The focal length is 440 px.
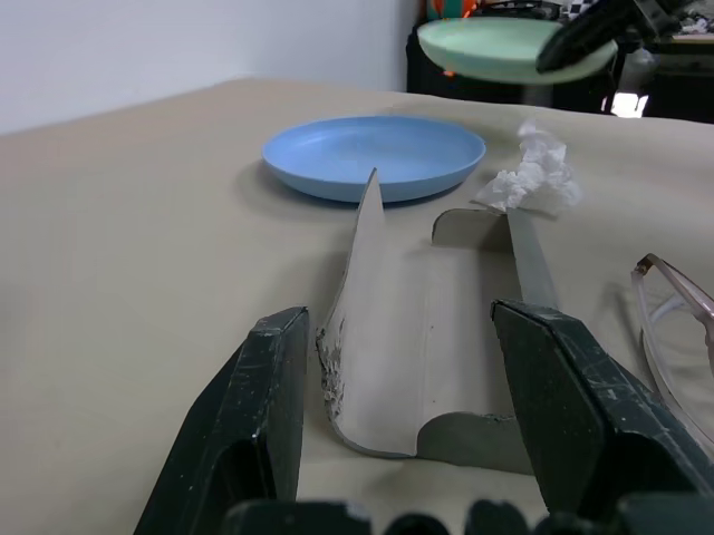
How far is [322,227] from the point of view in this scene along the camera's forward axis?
10.81 inches

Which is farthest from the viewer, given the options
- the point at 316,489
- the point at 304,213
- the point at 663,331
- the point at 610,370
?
the point at 304,213

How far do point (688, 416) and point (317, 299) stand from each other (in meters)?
0.148

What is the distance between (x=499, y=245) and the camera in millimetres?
234

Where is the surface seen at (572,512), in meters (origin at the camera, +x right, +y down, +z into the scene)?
(0.033, 0.037, 0.067)

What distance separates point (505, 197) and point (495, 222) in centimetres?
5.9

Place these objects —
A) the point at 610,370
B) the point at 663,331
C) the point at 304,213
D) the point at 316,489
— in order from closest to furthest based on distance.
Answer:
the point at 610,370, the point at 316,489, the point at 663,331, the point at 304,213

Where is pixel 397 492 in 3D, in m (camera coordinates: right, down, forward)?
(0.011, 0.061, 0.120)

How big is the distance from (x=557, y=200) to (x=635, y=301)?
107 millimetres

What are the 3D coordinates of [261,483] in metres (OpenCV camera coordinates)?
(-0.014, 0.031, 0.064)

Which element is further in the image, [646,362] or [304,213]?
[304,213]

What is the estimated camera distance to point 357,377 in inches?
6.35

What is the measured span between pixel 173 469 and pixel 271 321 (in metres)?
0.035

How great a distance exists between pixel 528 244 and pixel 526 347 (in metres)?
0.131

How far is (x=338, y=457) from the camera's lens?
13.0cm

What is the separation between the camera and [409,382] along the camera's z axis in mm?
160

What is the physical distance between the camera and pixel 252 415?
63mm

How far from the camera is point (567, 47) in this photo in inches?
12.45

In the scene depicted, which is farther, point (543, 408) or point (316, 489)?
point (316, 489)

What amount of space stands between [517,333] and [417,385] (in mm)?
74

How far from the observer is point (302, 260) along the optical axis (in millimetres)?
241

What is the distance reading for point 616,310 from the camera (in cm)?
19.2

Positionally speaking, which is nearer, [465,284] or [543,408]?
[543,408]
